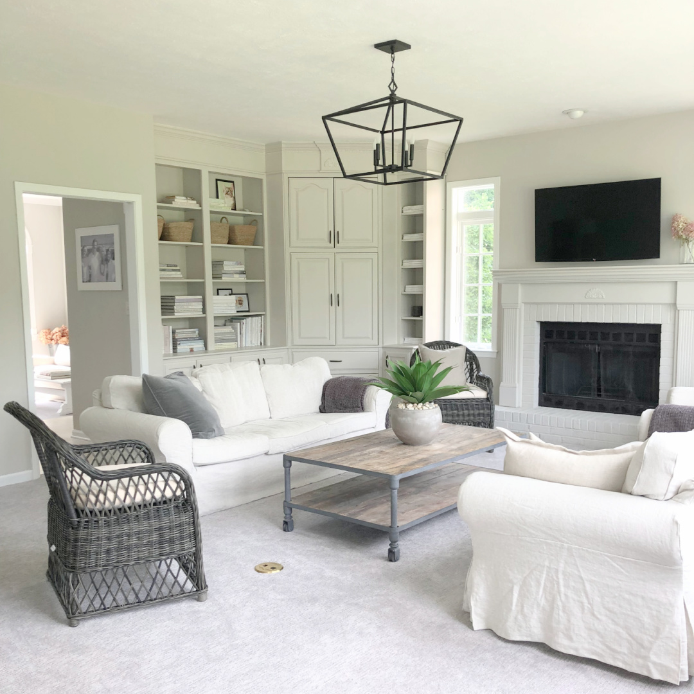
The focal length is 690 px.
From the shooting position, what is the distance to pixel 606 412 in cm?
604

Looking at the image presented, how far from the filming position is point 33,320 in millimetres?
9469

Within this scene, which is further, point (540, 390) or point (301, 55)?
point (540, 390)

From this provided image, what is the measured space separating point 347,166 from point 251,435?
3333mm

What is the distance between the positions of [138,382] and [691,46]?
12.6 ft

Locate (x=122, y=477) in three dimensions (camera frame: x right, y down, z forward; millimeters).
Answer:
(-900, 521, 2764)

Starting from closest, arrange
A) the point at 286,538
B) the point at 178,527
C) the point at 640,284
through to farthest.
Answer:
the point at 178,527 → the point at 286,538 → the point at 640,284

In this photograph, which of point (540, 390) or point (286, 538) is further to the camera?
point (540, 390)

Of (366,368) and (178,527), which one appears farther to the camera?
(366,368)

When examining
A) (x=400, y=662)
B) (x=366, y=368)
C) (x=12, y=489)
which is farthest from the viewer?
(x=366, y=368)

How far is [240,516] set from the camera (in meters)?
4.03

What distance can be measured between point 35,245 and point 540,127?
686 cm

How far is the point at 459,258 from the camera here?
688 centimetres

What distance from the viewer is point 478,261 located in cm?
680

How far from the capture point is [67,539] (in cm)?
275

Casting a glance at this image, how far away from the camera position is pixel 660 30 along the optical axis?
3.73 metres

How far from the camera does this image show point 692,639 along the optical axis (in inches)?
86.6

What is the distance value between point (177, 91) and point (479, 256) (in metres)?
3.29

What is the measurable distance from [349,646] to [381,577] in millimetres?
635

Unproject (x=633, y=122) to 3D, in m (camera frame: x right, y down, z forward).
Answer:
(2.37, -1.86, 5.72)

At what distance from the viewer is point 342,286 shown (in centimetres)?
675

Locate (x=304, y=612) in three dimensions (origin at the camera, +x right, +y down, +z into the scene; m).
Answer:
(-0.17, 1.09, 2.84)

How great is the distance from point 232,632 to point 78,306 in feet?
14.1
